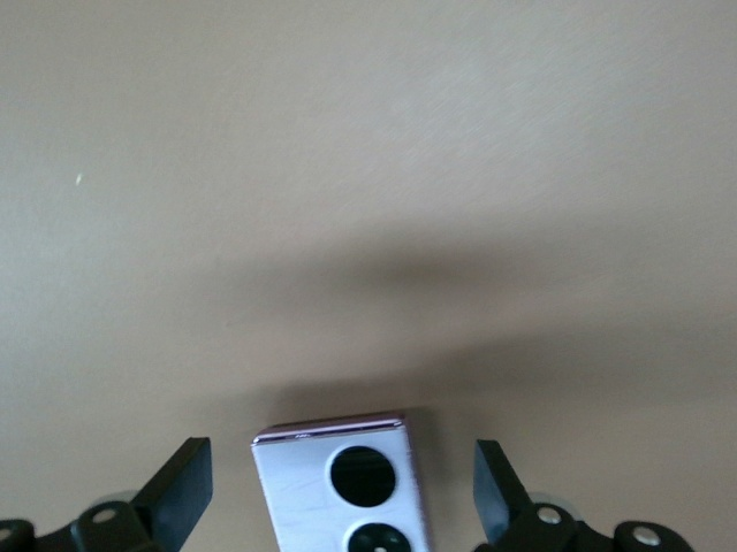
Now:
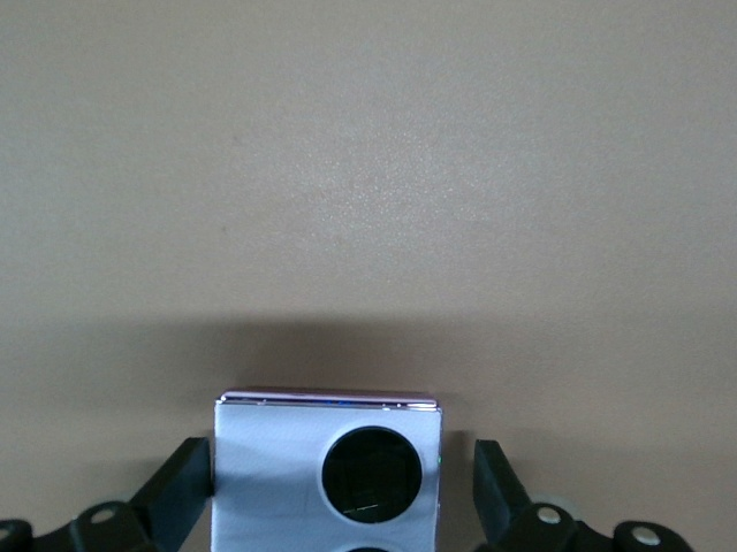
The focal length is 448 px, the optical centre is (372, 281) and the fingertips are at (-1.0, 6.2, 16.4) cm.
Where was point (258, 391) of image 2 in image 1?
[277, 431]
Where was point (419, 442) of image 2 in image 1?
[390, 452]
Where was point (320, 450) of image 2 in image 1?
[325, 466]
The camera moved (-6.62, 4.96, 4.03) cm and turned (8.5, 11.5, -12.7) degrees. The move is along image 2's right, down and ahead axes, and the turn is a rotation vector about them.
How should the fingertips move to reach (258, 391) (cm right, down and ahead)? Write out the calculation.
In image 1: (277, 431)
Lens distortion: small
Without the rotation = (277, 431) rotated by (-8.5, -11.5, 12.7) degrees = (124, 485)
Shift in x = 124 - 258 = -134 px
Pixels from centre = 124 - 372 = -248 px
Depth = (focal length * move right - pixels from centre * move ahead) / shift = (448 * (-6.62) - (-248) * 4.03) / (-134) = (-2965.76 - (-999.44)) / (-134) = -1966.32 / (-134) = 14.7 cm
Right of the camera = (x - centre x) * depth / focal length = (258 - 372) * 14.7 / 448 = -3.7 cm
Down from the camera = (y - centre y) * depth / focal length = (391 - 281) * 14.7 / 448 = 3.6 cm
Offset = (right, down, depth) - fingertips = (-3.7, 3.6, 14.7) - (-1.0, 6.2, 16.4) = (-2.7, -2.6, -1.7) cm
Between the fingers? no
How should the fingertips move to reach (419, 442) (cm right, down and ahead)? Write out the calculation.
In image 1: (390, 452)
Lens distortion: small
Without the rotation = (390, 452) rotated by (-8.5, -11.5, 12.7) degrees = (248, 527)
Shift in x = 248 - 419 = -171 px
Pixels from centre = 248 - 372 = -124 px
Depth = (focal length * move right - pixels from centre * move ahead) / shift = (448 * (-6.62) - (-124) * 4.03) / (-171) = (-2965.76 - (-499.72)) / (-171) = -2466.04 / (-171) = 14.4 cm
Right of the camera = (x - centre x) * depth / focal length = (419 - 372) * 14.4 / 448 = 1.5 cm
Down from the camera = (y - centre y) * depth / focal length = (442 - 281) * 14.4 / 448 = 5.2 cm
Offset = (right, down, depth) - fingertips = (1.5, 5.2, 14.4) - (-1.0, 6.2, 16.4) = (2.5, -1.0, -2.0) cm
Between the fingers? maybe
